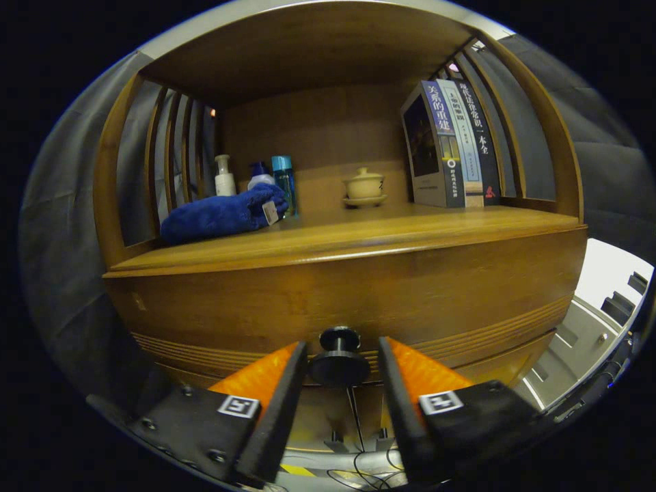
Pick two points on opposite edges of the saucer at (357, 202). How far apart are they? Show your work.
True size ~ 7.4 cm
Opposite edges: (345, 203), (385, 199)
Size in the image = sqrt((385 - 345)**2 + (203 - 199)**2) = 40 px
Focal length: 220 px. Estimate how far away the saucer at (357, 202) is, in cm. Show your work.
Distance = focal length * true size / size in the image = 220 * 7.4 / 40 = 40.7 cm
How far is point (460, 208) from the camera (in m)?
0.270
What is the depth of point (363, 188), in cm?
38.8
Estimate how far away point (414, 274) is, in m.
0.147
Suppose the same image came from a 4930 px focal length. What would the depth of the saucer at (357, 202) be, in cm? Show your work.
Distance = focal length * true size / size in the image = 4930 * 7.4 / 40 = 912.0 cm
